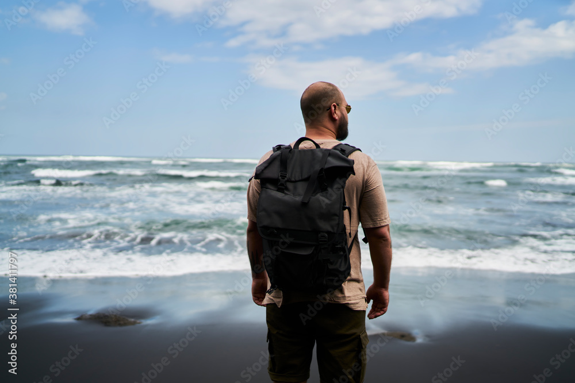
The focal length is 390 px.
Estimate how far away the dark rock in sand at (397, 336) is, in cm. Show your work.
Endpoints: (384, 332), (415, 339)
Physical size ≈ 31.4 cm
Size in pixels = √((415 − 384)² + (339 − 332)²) = 32 px
Depth = focal length × physical size ÷ size in pixels = 390 × 31.4 ÷ 32 = 382.7 cm
